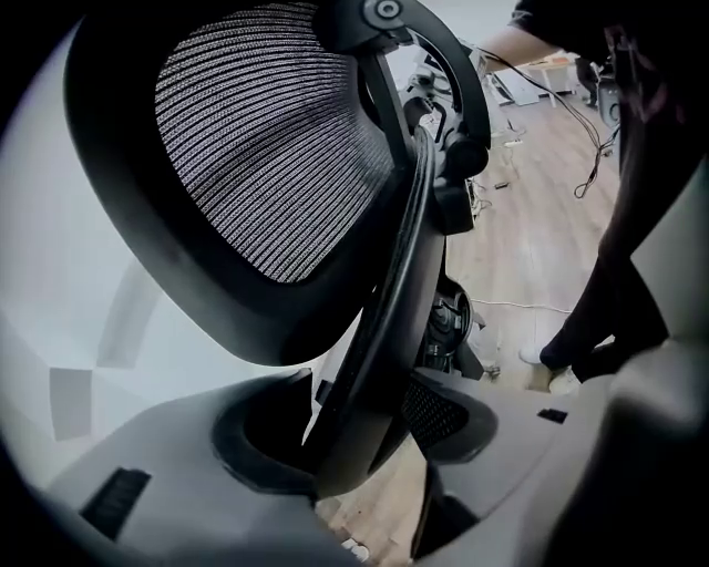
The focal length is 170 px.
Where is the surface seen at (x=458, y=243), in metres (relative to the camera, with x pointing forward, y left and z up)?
(1.183, -0.812, 0.328)

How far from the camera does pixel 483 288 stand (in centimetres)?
91.7

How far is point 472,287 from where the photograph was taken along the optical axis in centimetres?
97.4

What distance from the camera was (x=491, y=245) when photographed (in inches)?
39.30

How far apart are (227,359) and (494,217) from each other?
2093 millimetres

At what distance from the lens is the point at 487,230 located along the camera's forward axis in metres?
1.063

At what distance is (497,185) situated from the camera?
3.817 feet

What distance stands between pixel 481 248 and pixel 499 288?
0.350m

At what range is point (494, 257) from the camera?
947mm

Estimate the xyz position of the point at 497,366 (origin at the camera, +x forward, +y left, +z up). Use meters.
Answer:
(0.688, -0.770, -0.442)

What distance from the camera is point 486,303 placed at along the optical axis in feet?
2.849

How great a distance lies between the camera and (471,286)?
0.982 metres

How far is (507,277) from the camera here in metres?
0.834

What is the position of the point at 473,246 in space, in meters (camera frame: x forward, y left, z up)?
(1.088, -0.887, 0.287)
